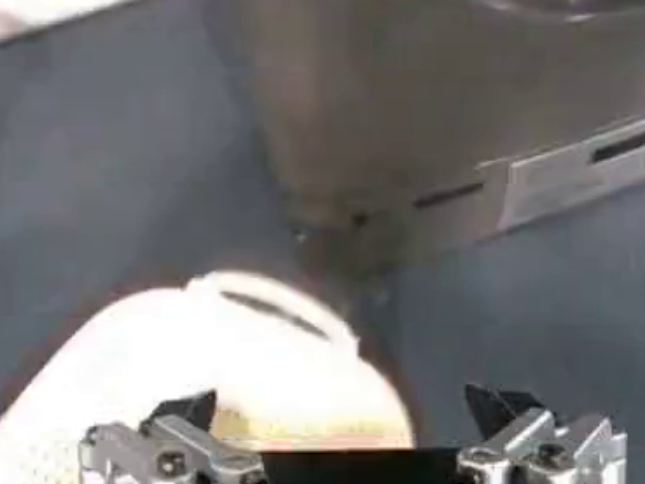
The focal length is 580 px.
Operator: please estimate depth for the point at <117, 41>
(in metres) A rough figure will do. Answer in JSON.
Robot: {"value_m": 1.10}
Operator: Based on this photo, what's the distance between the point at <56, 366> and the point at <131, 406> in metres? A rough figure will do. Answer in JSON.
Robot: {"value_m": 0.07}
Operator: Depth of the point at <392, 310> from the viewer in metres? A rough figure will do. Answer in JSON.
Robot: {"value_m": 0.66}
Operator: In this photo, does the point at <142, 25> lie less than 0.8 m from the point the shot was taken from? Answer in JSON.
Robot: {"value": false}
